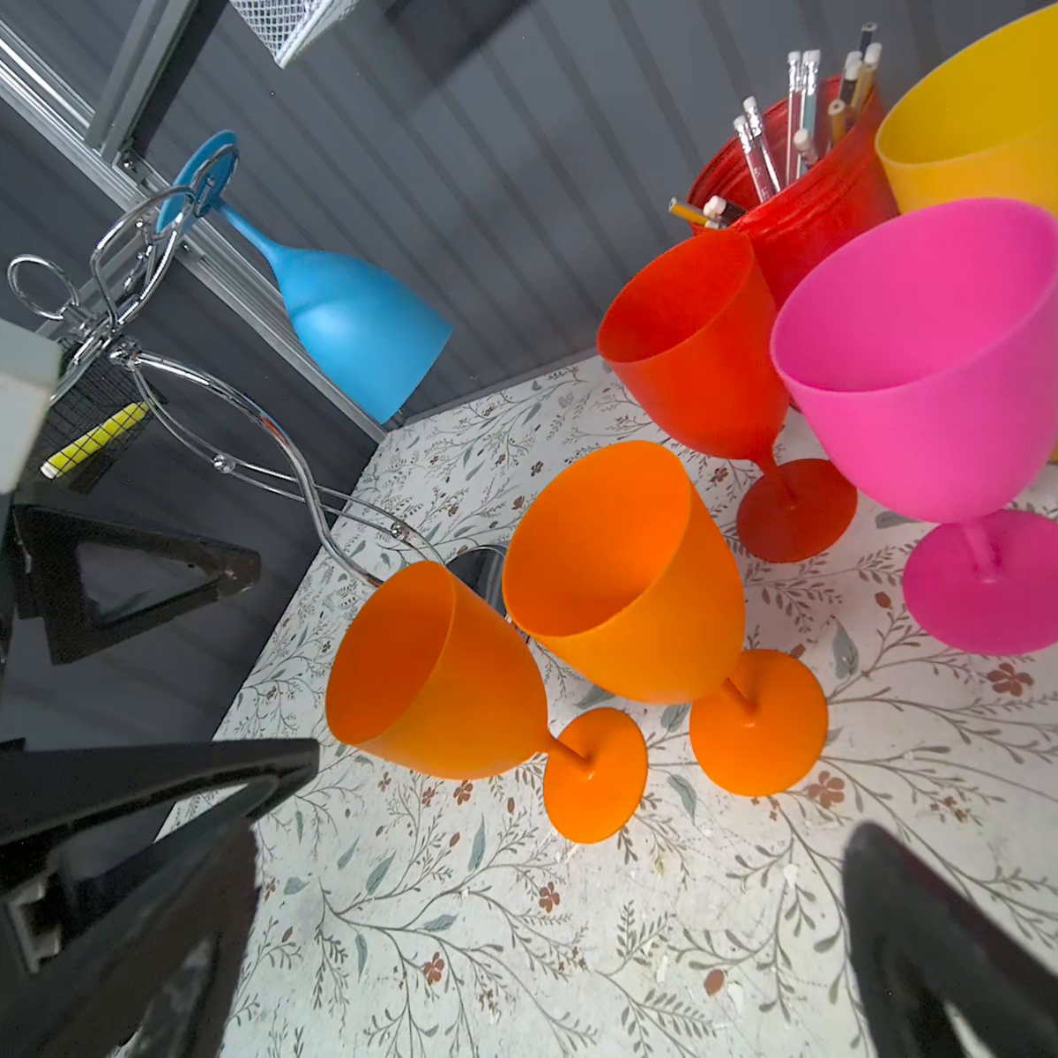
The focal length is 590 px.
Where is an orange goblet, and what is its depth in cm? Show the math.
Position in the image: (622, 553)
Endpoints: (557, 477), (754, 795)
Size in pixels = √((754 - 557)² + (795 - 477)²) = 374 px
Actual size ≈ 18.4 cm
Distance from the camera = focal length × actual size / size in pixels = 590 × 18.4 / 374 = 29.0 cm
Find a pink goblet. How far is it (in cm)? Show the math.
Position in the image: (923, 346)
Endpoints: (910, 214), (951, 645)
Size in pixels = √((951 - 910)² + (645 - 214)²) = 433 px
Actual size ≈ 18.4 cm
Distance from the camera = focal length × actual size / size in pixels = 590 × 18.4 / 433 = 25.1 cm
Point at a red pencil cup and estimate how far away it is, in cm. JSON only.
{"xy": [835, 204], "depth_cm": 30.3}
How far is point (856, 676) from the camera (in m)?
0.30
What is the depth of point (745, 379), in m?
0.27
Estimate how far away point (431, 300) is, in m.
0.75
